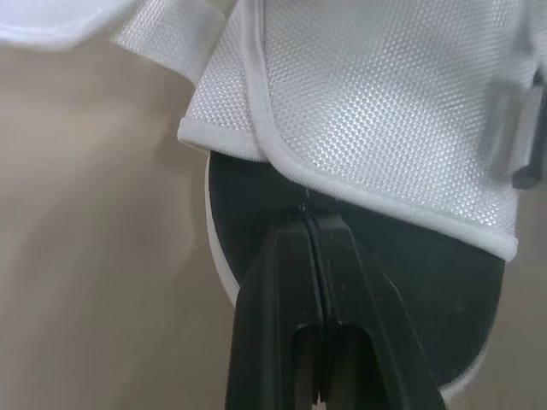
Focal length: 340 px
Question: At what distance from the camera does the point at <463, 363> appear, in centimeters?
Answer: 9

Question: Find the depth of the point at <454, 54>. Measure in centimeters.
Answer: 10

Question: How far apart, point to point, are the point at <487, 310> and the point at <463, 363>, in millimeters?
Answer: 17

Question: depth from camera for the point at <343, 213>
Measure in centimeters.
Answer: 9

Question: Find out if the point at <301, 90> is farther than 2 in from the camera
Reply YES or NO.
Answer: YES.

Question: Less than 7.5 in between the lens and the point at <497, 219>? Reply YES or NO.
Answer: YES.

